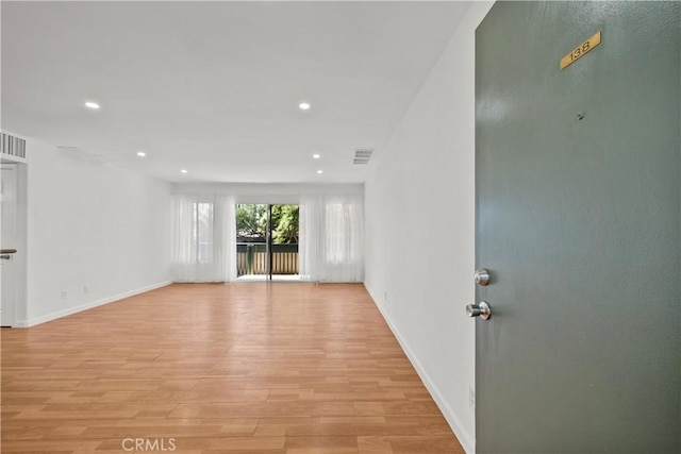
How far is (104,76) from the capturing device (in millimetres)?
2732

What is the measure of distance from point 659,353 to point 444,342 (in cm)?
181

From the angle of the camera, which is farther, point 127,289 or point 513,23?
point 127,289

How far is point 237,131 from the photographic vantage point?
4.18 metres

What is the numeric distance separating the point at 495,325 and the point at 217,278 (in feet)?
27.1

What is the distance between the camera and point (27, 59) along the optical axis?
2480 millimetres

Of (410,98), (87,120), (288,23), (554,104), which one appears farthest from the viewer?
(87,120)

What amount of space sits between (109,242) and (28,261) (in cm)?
167

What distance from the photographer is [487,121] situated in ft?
3.90

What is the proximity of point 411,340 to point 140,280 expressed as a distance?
6248 millimetres

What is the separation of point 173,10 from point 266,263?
7.38 metres

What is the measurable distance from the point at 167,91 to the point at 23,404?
105 inches

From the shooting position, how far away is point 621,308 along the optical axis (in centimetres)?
64

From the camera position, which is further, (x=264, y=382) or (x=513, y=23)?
(x=264, y=382)

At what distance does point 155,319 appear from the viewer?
16.1ft

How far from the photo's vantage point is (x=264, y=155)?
5.48 metres

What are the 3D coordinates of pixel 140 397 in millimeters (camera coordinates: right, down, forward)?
(-1509, 1288, 2570)

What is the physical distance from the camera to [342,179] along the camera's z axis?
7770 millimetres

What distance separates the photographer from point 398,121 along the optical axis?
3.81 meters

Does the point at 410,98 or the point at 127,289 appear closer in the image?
the point at 410,98

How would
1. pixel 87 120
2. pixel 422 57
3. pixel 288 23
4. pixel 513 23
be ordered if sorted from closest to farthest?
1. pixel 513 23
2. pixel 288 23
3. pixel 422 57
4. pixel 87 120

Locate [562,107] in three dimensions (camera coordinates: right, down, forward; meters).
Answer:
(0.53, -0.28, 0.81)

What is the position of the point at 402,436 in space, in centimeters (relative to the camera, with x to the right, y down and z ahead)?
(38, 127, 206)
